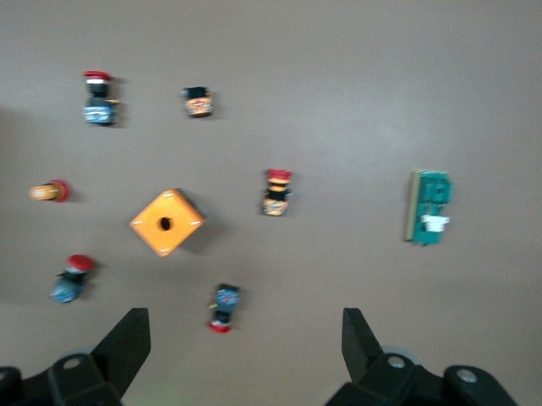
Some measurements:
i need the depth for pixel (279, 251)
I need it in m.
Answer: 0.573 m.
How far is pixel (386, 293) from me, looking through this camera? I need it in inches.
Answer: 23.2 in.
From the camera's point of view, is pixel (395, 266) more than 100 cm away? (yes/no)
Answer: No.
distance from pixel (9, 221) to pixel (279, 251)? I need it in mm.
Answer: 465 mm.
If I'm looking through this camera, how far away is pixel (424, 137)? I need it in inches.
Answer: 21.8 in.
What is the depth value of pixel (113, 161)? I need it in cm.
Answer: 54.6 cm.
